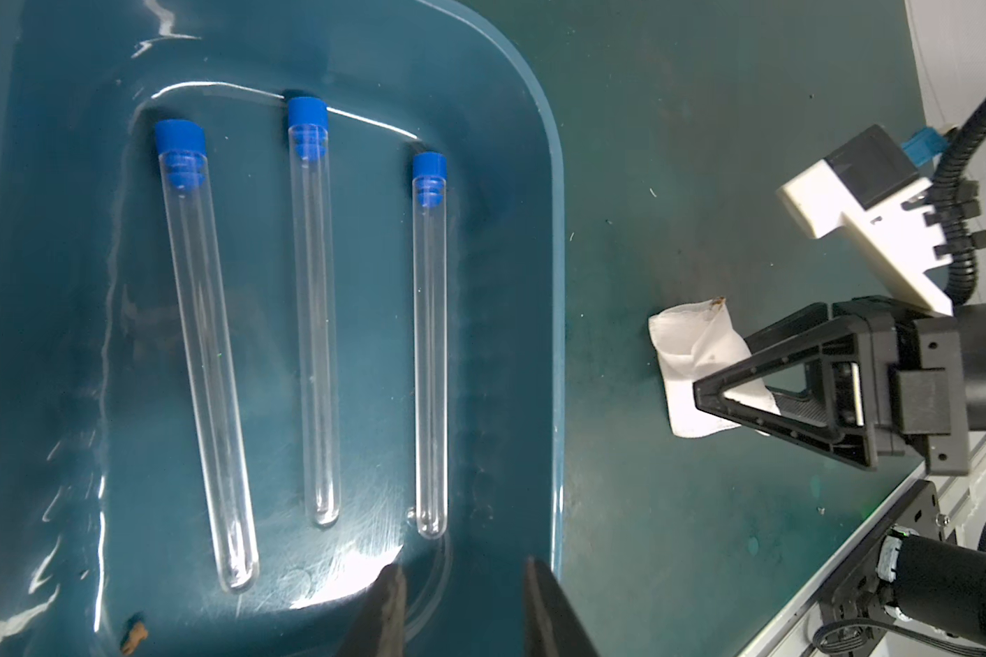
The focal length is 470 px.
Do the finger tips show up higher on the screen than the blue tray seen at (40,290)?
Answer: No.
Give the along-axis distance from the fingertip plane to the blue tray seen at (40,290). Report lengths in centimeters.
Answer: The blue tray seen at (40,290) is 5.5 cm ahead.
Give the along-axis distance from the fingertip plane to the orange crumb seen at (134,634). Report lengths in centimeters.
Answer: The orange crumb seen at (134,634) is 3.6 cm ahead.
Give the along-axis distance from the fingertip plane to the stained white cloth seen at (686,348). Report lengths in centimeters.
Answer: The stained white cloth seen at (686,348) is 17.9 cm ahead.
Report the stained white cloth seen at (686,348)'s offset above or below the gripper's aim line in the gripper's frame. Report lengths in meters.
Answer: The up/down move of the end effector in its own frame that lines it up with the stained white cloth seen at (686,348) is 0.043 m down.
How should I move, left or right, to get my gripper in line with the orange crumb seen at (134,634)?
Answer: The answer is left.
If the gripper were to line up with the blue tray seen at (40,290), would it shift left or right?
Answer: Left for the blue tray seen at (40,290).
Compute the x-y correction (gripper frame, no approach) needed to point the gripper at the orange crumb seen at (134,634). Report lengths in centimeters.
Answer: To center the orange crumb seen at (134,634) on the tool axis, the gripper moves 11.2 cm to the left and 6.9 cm down.
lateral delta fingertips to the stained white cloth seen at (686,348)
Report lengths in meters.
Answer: 0.130 m to the right, more or less.
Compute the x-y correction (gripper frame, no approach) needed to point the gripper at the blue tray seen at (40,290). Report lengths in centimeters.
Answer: To line the gripper up with the blue tray seen at (40,290) in its own frame, it should move 11.4 cm to the left and 4.1 cm up.
